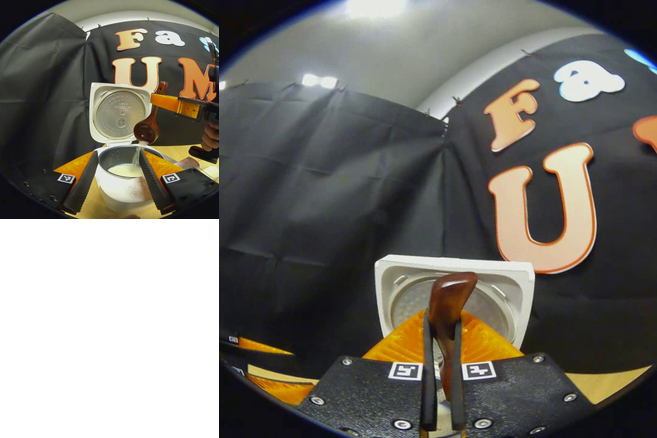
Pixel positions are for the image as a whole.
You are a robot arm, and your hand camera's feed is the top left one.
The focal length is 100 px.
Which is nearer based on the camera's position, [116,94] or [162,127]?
[116,94]

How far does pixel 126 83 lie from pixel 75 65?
1.518ft

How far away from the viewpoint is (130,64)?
583mm

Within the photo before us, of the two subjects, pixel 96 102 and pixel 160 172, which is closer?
pixel 160 172

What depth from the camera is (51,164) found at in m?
0.47

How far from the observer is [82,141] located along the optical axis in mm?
682

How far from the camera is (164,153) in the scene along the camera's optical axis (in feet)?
1.65

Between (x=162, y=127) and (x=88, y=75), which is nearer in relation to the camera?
(x=162, y=127)

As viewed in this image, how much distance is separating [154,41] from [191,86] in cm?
45.7

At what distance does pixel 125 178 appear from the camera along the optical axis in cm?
16.0

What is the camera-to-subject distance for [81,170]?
0.09 metres

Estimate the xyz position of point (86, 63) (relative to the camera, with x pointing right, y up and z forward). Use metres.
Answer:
(-0.214, 0.463, 0.760)

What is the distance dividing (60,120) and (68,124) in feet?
0.22

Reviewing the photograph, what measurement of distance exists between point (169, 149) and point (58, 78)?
96.0 cm

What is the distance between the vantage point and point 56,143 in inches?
21.35

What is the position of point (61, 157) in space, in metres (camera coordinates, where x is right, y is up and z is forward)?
(-0.340, -0.370, 0.539)

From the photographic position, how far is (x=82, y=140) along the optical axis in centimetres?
68.3
